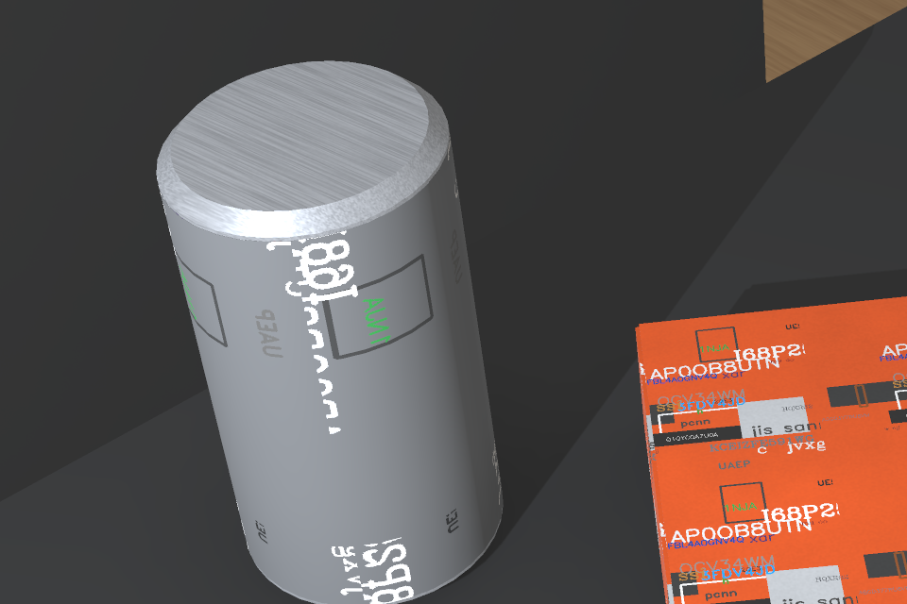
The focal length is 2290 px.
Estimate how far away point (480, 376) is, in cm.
54.5
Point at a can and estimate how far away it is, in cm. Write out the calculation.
Position in the image: (337, 327)
Edges: (203, 367), (473, 301)
Size in pixels = sqrt((473 - 203)^2 + (367 - 301)^2) = 278 px
Physical size: about 6.5 cm
Depth = focal length * physical size / size in pixels = 2290 * 6.5 / 278 = 53.5 cm
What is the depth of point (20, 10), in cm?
93.4
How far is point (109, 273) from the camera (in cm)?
102.4
